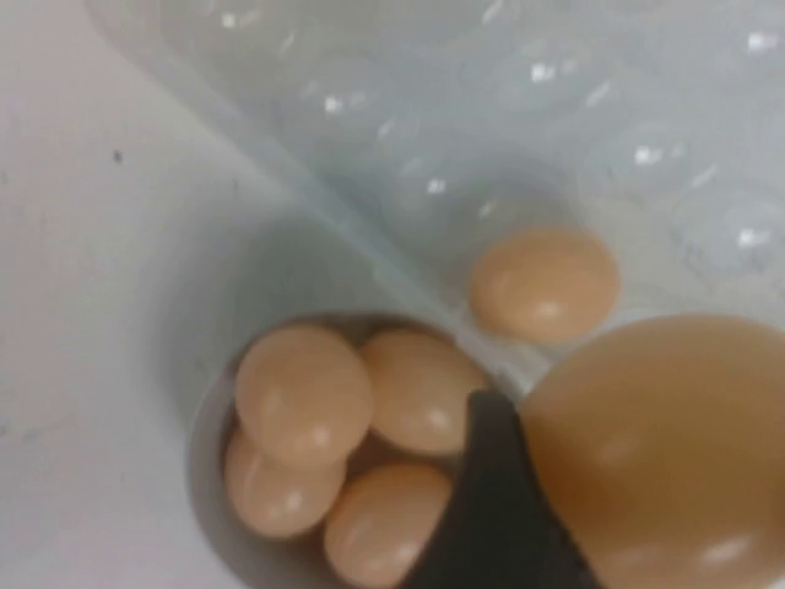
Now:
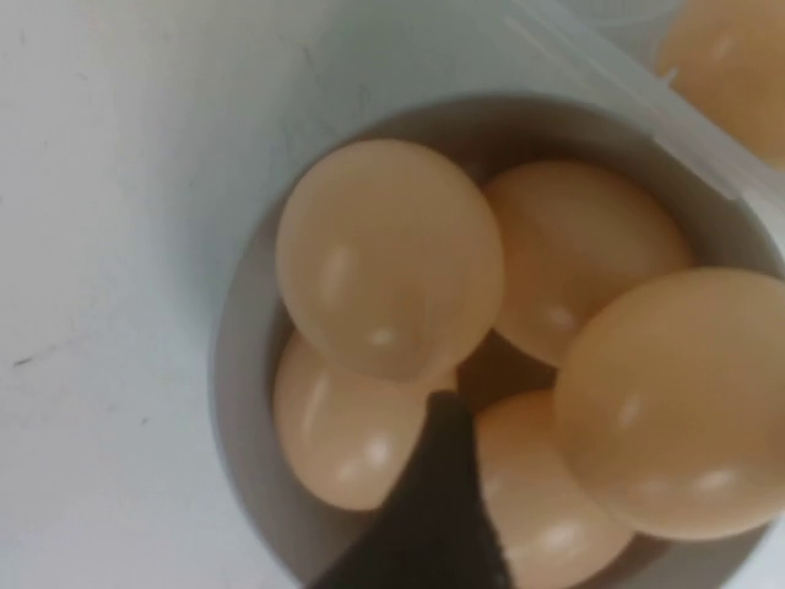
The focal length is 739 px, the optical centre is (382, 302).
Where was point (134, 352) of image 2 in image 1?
[125, 452]
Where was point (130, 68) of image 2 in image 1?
[135, 251]
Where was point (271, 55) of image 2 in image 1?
[238, 251]
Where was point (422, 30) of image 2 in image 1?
[342, 243]
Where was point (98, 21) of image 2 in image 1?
[113, 217]
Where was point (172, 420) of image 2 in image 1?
[151, 502]
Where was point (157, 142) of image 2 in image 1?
[152, 303]
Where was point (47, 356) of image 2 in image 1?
[57, 453]
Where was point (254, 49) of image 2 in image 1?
[226, 246]
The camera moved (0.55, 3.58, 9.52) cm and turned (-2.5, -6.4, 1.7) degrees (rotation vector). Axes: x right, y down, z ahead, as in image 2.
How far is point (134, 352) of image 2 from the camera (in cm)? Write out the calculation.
Same point in image 1: (125, 452)
Lens distortion: small
With the camera's turn undone = (125, 452) rotated by (2.5, 6.4, -1.7) degrees = (220, 421)
Shift in x = 220 - 134 = 86 px
Pixels from centre = 220 - 382 = -162 px
Depth = (focal length * move right - pixels from centre * move ahead) / shift = (739 * 0.55 - (-162) * 9.52) / 86 = (406.45 - (-1542.24)) / 86 = 1948.69 / 86 = 22.7 cm
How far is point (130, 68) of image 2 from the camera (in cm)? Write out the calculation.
Same point in image 1: (135, 251)
Lens distortion: small
With the camera's turn undone = (135, 251) rotated by (2.5, 6.4, -1.7) degrees = (221, 226)
Shift in y = 226 - 68 = 158 px
Pixels from centre = 226 - 302 = -76 px
Depth = (focal length * move down - pixels from centre * move ahead) / shift = (739 * 3.58 - (-76) * 9.52) / 158 = (2645.62 - (-723.52)) / 158 = 3369.14 / 158 = 21.3 cm
